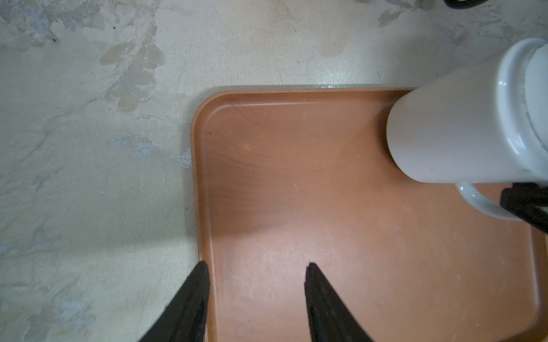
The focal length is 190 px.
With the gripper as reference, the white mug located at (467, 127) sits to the right.
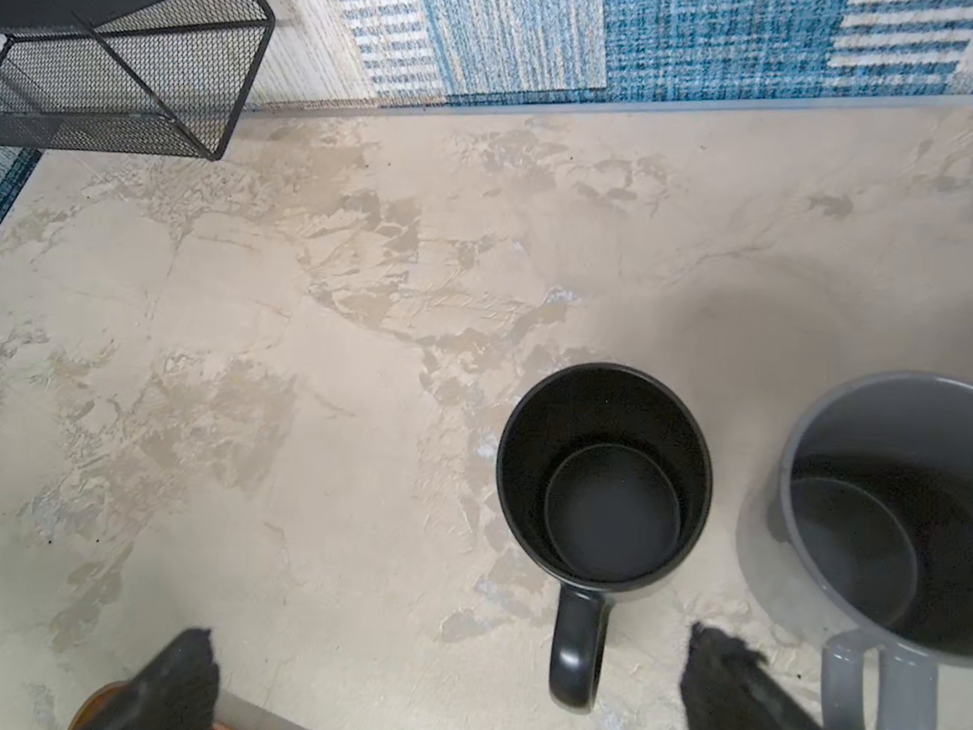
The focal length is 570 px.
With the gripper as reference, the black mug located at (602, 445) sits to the right.
